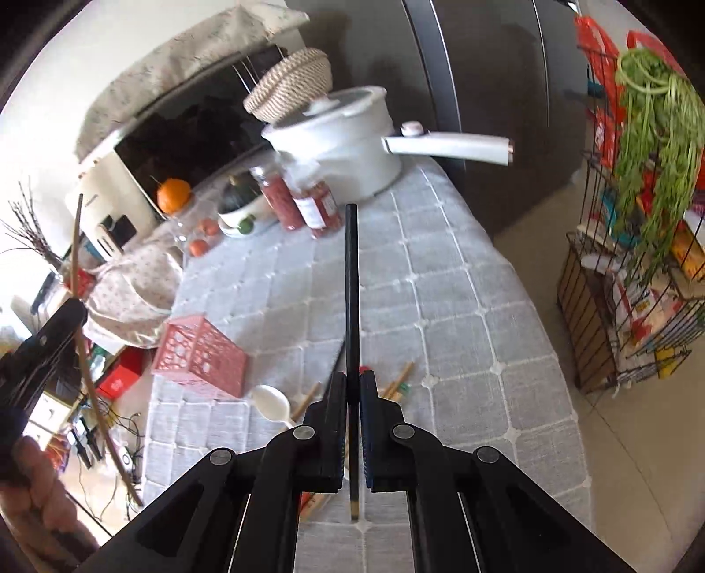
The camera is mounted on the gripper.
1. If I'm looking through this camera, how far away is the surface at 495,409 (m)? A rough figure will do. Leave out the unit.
0.22
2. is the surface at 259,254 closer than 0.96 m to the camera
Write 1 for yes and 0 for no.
1
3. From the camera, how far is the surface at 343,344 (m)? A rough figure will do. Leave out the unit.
0.31
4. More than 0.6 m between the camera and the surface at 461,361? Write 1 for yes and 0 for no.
0
